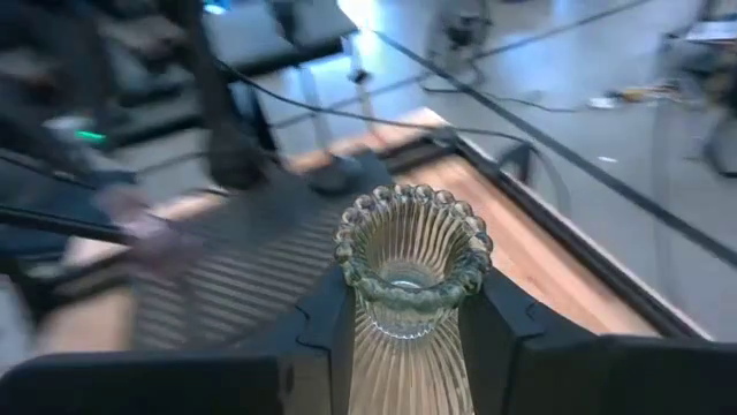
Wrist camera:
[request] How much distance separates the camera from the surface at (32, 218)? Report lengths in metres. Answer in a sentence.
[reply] The estimated depth of the surface at (32, 218) from the camera is 0.485 metres.
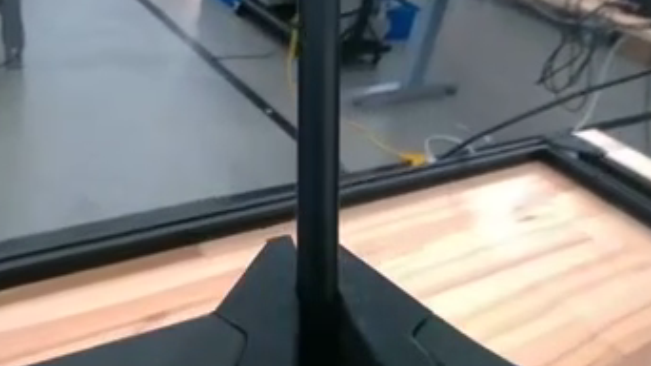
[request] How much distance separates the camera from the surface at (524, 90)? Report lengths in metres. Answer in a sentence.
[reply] The estimated depth of the surface at (524, 90) from the camera is 3.746 metres.
